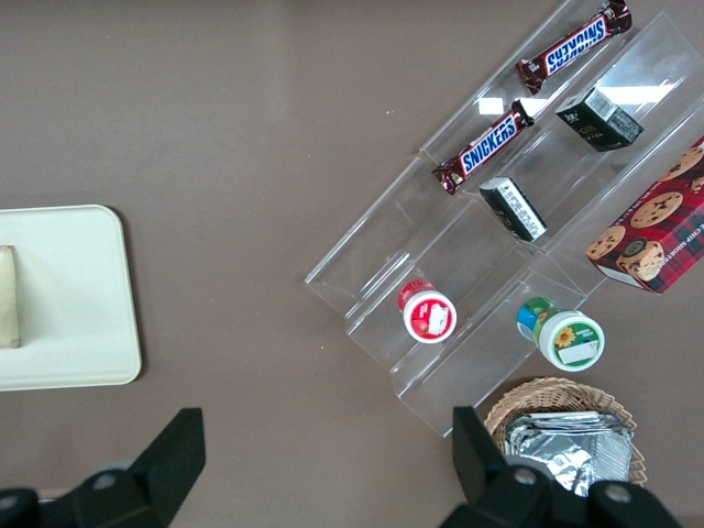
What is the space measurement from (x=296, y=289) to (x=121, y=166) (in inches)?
11.08

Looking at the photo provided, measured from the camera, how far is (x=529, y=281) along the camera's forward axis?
1.735 feet

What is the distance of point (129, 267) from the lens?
1.969ft

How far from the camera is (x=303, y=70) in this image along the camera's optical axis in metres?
0.559

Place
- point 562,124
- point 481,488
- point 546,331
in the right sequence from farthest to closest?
point 562,124 > point 546,331 > point 481,488

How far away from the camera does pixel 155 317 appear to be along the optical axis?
61.1 centimetres

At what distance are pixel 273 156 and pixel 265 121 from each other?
0.149 feet

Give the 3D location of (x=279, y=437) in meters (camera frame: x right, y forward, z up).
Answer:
(-0.115, 0.638, -0.257)

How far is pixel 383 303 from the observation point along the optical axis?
57.5 centimetres

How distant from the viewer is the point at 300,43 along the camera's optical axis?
0.554 m

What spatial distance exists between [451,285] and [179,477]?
1.671 feet

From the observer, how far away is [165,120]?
570mm

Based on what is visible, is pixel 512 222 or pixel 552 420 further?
pixel 552 420

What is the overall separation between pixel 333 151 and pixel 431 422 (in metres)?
0.367

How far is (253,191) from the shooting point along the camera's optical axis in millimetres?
582

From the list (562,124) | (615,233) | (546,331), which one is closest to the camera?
(546,331)

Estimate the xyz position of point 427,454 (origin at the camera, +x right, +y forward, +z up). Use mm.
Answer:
(100, 642, -285)

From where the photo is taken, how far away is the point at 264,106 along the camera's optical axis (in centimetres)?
56.5

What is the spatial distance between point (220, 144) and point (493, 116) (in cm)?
35.4

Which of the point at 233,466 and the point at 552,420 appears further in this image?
the point at 233,466

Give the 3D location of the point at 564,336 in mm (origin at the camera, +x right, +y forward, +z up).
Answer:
(181, 385, -66)

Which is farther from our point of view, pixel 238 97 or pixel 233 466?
pixel 233 466

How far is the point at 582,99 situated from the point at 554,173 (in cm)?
14.7
